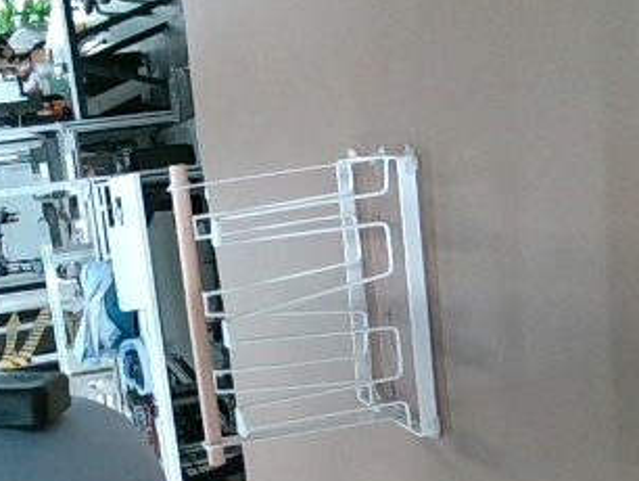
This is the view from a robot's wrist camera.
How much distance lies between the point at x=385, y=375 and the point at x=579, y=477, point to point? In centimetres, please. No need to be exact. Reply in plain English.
Taking depth into account, the point at x=385, y=375 and the point at x=579, y=477 are 28 cm apart.
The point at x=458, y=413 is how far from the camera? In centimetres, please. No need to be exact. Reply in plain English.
The point at x=458, y=413 is at a depth of 64 cm.
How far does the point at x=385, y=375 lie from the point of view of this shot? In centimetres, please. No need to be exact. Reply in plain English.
The depth of the point at x=385, y=375 is 76 cm.
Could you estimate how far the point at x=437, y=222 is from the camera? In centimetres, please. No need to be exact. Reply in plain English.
The range from the camera to the point at x=437, y=222 is 63 cm.
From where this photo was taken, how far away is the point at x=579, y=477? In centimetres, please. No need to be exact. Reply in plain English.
In camera coordinates, the point at x=579, y=477 has a depth of 50 cm.
